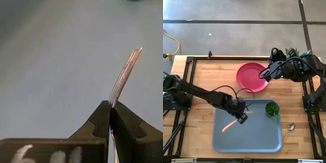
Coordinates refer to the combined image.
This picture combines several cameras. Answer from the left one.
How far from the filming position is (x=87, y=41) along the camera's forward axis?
20.9cm

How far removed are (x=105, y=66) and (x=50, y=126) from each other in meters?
0.109

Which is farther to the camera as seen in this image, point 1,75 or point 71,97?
point 71,97

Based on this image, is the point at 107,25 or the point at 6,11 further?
the point at 107,25

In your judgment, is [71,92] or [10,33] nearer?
[10,33]

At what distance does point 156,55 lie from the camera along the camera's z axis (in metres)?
0.247

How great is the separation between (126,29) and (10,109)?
0.634ft

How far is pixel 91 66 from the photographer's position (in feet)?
0.696

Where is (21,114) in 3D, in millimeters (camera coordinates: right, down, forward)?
(-70, 39, 188)

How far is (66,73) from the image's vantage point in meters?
0.202

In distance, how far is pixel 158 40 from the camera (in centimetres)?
24.7

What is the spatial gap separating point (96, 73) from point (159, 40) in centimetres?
13.0

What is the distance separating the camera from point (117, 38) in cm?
22.3

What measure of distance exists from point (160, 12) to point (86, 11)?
137mm

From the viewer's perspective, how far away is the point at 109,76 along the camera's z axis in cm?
22.1

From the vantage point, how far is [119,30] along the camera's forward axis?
0.224 m

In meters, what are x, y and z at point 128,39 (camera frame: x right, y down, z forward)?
(0.074, -0.065, 0.229)
